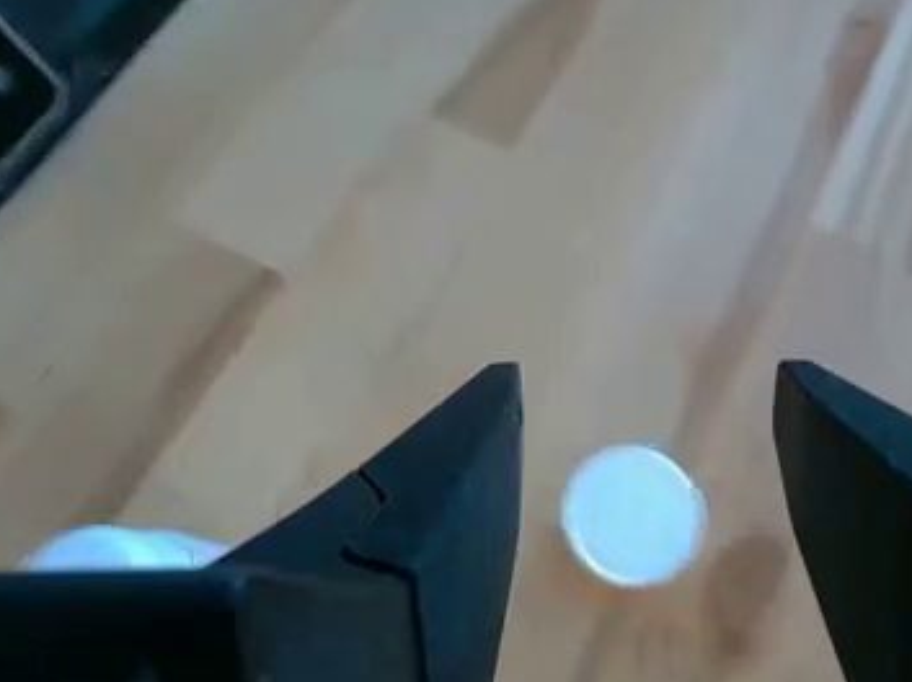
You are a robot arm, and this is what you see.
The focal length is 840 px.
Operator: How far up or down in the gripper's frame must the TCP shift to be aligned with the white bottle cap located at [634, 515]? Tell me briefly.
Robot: Go 50 mm down.
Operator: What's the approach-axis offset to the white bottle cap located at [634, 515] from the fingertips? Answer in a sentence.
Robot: Along the tool axis, the white bottle cap located at [634, 515] sits beyond the tool tip by 39 mm.
